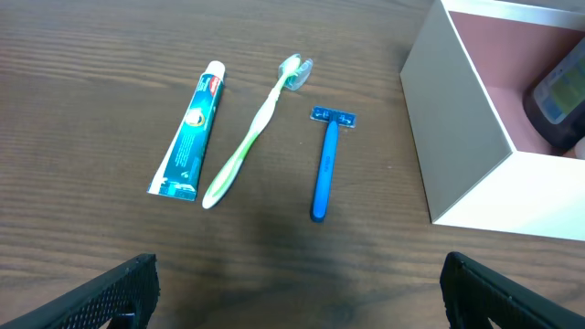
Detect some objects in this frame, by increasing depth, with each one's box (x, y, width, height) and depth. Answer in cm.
1. white box: [400, 0, 185, 240]; 20.2 cm
2. blue toothpaste tube: [147, 61, 78, 140]; 22.1 cm
3. blue razor: [311, 106, 45, 117]; 27.9 cm
4. dark bottle: [523, 38, 62, 112]; 28.5 cm
5. green white toothbrush: [202, 54, 111, 155]; 30.3 cm

